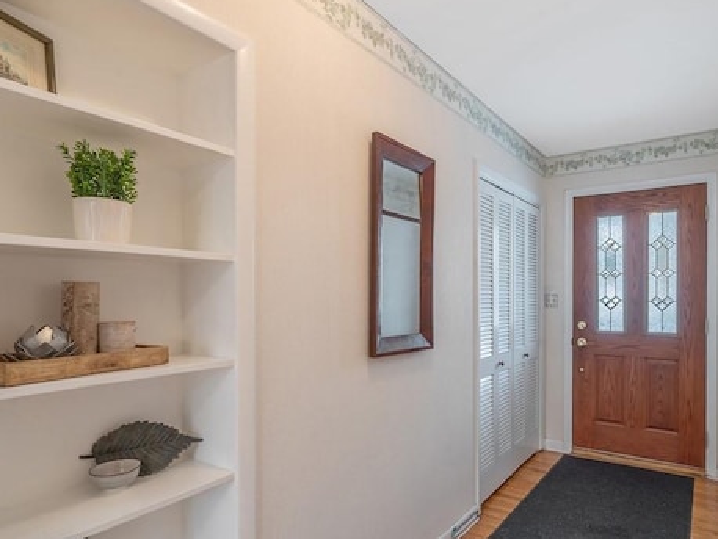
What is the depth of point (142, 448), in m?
1.233
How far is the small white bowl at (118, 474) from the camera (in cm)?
115.0
